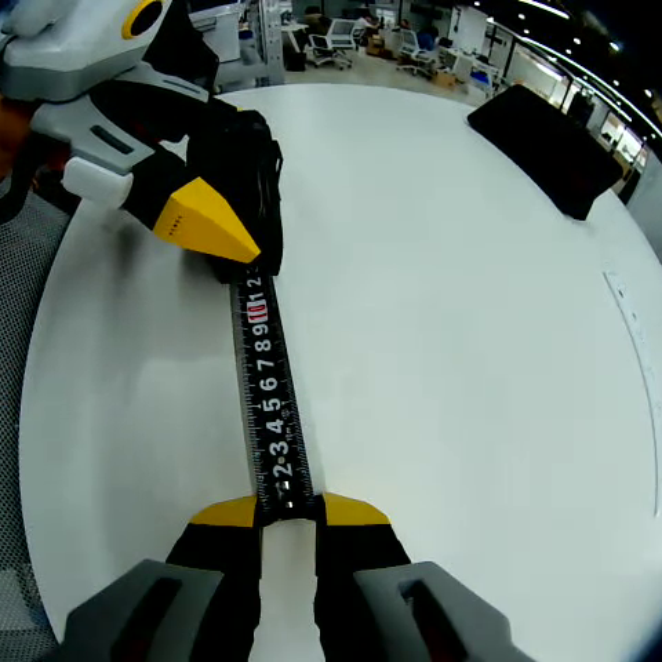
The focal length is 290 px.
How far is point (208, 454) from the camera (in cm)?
13.8
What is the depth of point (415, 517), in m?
0.12
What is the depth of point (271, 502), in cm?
10.6
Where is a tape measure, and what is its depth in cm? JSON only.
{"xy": [284, 493], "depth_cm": 10.9}
